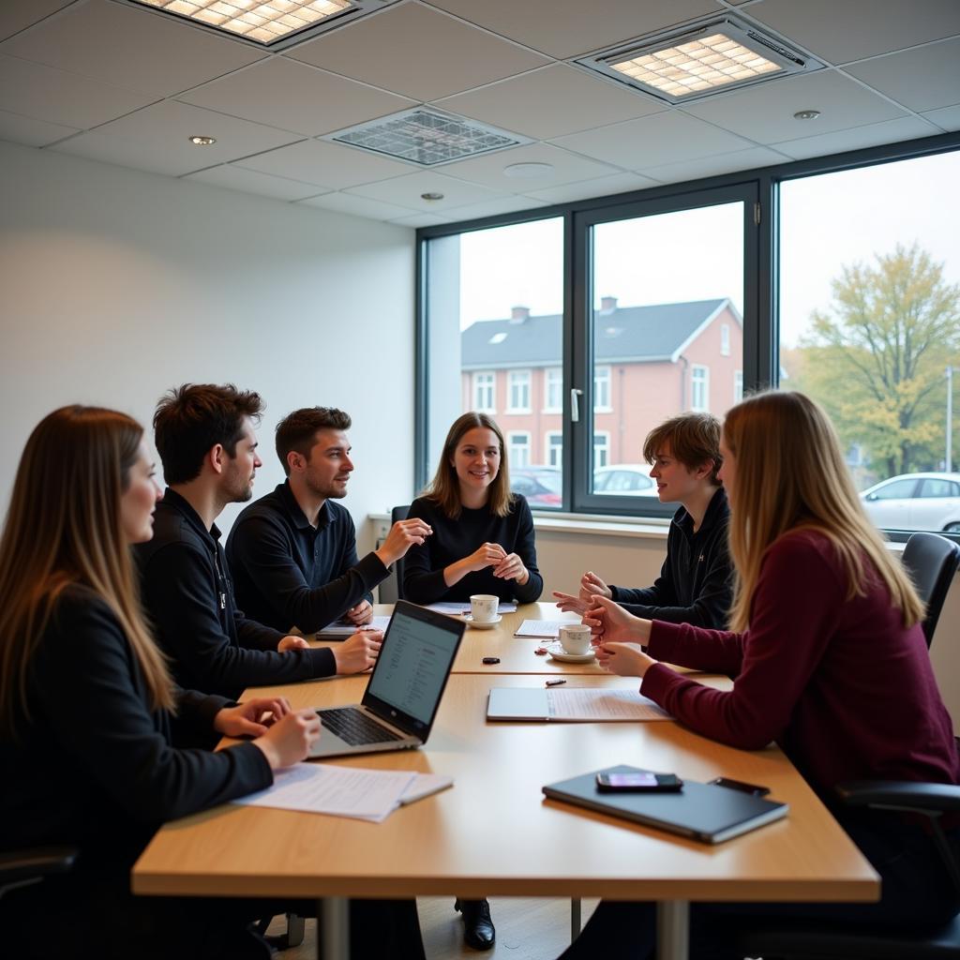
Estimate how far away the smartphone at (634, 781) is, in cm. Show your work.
Edge pixels: (595, 781), (682, 781)
Physical size across the view: about 12.9 cm
Apparent size = 682 - 595 = 87 px
Focal length: about 1000 px
Distance = focal length * physical size / apparent size = 1000 * 12.9 / 87 = 148.3 cm
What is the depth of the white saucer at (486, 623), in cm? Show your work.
Edge pixels: (464, 620), (501, 620)
Physical size across the view: about 10.4 cm
Apparent size = 501 - 464 = 37 px
Distance = focal length * physical size / apparent size = 1000 * 10.4 / 37 = 281.1 cm
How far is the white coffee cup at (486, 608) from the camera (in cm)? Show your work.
Edge pixels: (485, 594), (485, 624)
Physical size across the view: about 8.5 cm
Apparent size = 624 - 594 = 30 px
Distance = focal length * physical size / apparent size = 1000 * 8.5 / 30 = 283.3 cm
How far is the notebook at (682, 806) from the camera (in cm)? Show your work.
Edge pixels: (544, 797), (787, 811)
Physical size across the view: about 34.4 cm
Apparent size = sqrt((787 - 544)^2 + (811 - 797)^2) = 243 px
Distance = focal length * physical size / apparent size = 1000 * 34.4 / 243 = 141.6 cm
